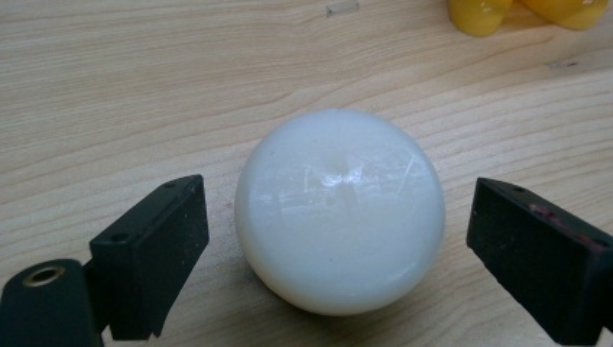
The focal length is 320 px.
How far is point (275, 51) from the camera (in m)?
0.168
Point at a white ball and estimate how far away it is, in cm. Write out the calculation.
Position in the image: (339, 213)
Endpoints: (236, 212), (443, 212)
Span in pixels = 443 - 236 = 207 px
Real span ~ 6.2 cm
Depth = focal length * real span / span in pixels = 320 * 6.2 / 207 = 9.6 cm
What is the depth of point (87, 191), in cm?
12.8
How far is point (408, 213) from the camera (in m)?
0.091
